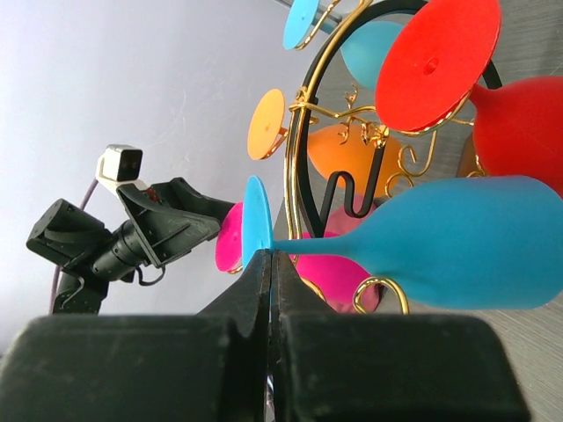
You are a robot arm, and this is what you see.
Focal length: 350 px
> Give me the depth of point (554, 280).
roughly 16.2 centimetres
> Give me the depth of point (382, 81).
roughly 20.8 centimetres
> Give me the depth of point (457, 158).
roughly 46.4 centimetres
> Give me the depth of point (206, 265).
roughly 96.7 centimetres
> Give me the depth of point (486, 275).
roughly 16.6 centimetres
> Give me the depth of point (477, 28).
roughly 15.6 centimetres
